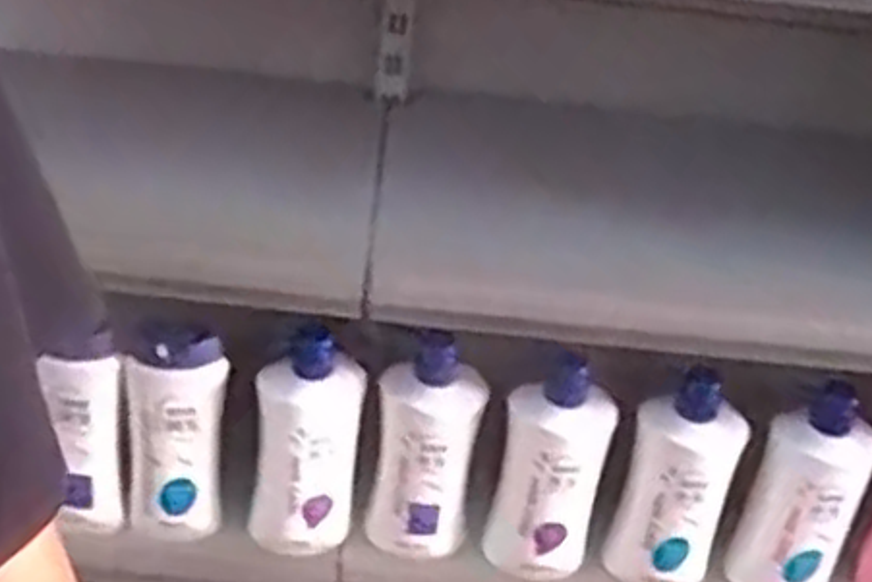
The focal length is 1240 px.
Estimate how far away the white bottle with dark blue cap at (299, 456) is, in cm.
104.9
